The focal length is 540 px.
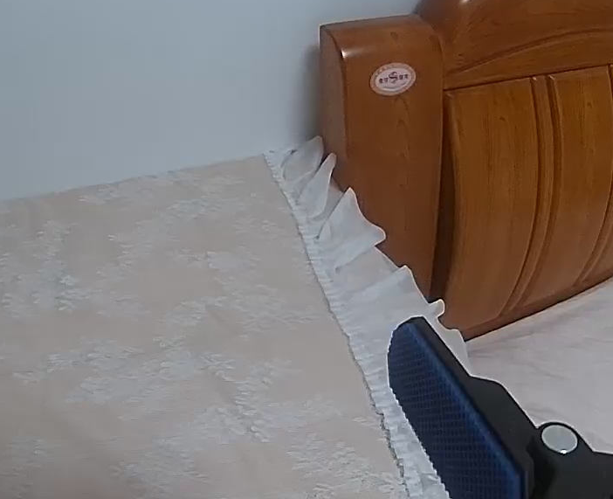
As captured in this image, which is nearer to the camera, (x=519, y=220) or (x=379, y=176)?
(x=379, y=176)

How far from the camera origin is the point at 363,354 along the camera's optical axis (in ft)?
1.613

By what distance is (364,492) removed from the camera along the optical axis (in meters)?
0.392

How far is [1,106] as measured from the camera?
1.826 feet

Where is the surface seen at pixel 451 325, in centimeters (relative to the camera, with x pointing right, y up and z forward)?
(23.4, -12.3, 83.6)

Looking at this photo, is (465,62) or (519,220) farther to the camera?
(519,220)

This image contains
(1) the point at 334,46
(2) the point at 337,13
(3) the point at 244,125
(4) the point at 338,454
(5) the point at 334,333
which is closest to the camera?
(4) the point at 338,454

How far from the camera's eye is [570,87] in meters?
0.697

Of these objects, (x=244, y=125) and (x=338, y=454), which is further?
(x=244, y=125)

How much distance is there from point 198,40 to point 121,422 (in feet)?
1.427

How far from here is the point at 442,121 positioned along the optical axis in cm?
65.5

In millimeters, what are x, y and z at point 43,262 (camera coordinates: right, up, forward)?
(-297, -21, 563)

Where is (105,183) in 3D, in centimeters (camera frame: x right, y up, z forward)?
(-26.7, 8.6, 67.7)

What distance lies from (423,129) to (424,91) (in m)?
0.049

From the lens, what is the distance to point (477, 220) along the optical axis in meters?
0.708

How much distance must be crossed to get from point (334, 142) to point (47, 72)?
0.359 meters

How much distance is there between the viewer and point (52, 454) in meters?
0.397

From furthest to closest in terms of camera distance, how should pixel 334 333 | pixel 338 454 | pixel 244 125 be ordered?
pixel 244 125, pixel 334 333, pixel 338 454

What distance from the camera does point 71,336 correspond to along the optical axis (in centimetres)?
49.4

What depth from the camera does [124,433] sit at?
0.421 m

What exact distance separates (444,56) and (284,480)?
0.496 meters

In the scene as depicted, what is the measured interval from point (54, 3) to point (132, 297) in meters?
0.340

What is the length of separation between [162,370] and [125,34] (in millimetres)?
379
